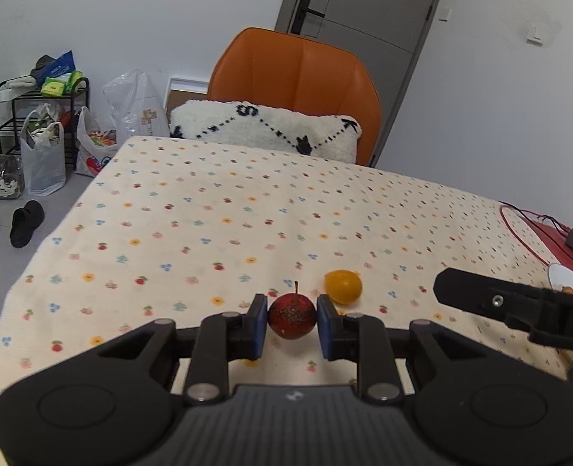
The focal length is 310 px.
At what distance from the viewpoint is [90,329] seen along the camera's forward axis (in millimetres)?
144

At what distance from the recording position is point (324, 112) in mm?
802

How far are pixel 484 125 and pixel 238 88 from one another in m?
1.097

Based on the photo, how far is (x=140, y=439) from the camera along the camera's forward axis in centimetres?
4.2

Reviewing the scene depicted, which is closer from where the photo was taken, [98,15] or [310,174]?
[310,174]

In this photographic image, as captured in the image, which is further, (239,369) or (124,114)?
(124,114)

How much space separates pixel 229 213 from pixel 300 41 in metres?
0.708

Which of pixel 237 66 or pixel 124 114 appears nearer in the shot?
pixel 237 66

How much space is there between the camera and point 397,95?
5.616 ft

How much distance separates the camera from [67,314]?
0.476ft

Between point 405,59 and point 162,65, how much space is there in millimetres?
1421

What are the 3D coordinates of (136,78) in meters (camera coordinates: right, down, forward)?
(-0.735, -0.745, 1.228)

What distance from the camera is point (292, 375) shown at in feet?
0.526

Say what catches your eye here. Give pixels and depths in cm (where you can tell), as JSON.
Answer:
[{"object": "plate", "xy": [569, 279]}, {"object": "table", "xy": [223, 217], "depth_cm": 26.1}]

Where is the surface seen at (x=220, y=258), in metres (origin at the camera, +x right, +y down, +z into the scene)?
(-0.048, 0.019, 0.221)

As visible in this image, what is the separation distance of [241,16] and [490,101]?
51.04 inches

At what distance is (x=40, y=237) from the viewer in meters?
1.028

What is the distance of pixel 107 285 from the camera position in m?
0.172
